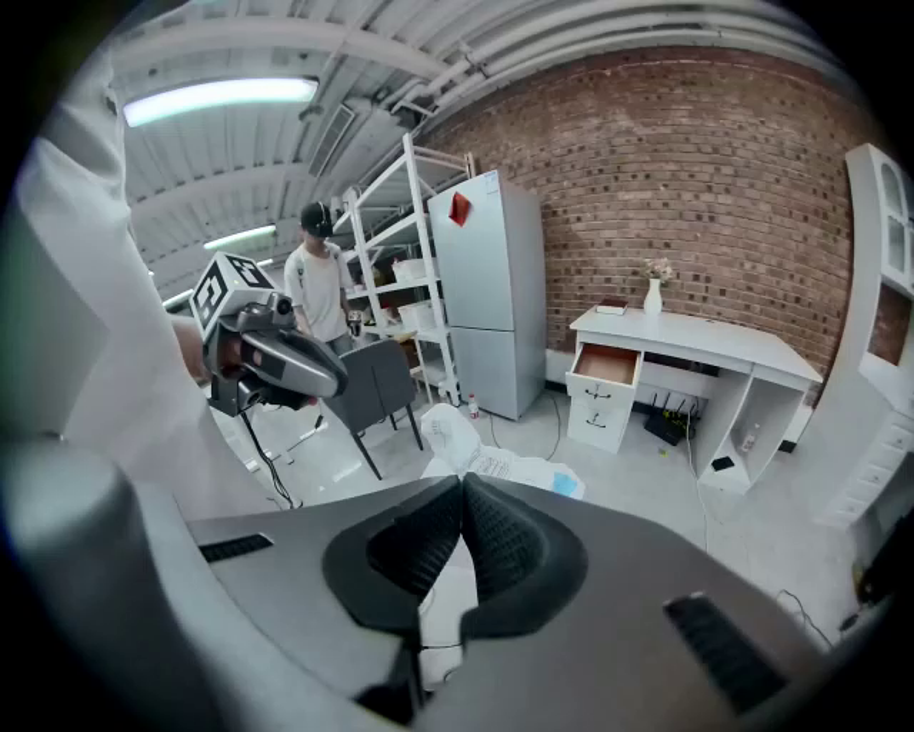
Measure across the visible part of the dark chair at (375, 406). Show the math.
True size ≈ 43.8 cm
Edges: (346, 427), (413, 380)
Size in pixels = √((413 - 346)² + (427 - 380)²) = 82 px
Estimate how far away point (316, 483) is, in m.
1.313
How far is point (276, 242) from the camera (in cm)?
470.1
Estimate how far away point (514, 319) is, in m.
1.327
